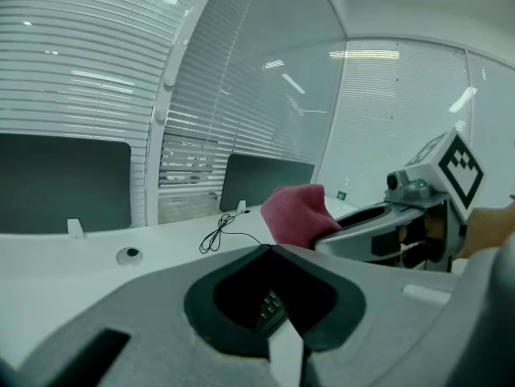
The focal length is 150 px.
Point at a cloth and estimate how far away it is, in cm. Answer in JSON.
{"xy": [294, 211], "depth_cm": 14.2}
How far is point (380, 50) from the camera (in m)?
0.95
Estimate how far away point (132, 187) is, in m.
0.33
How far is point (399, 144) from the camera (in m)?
0.94
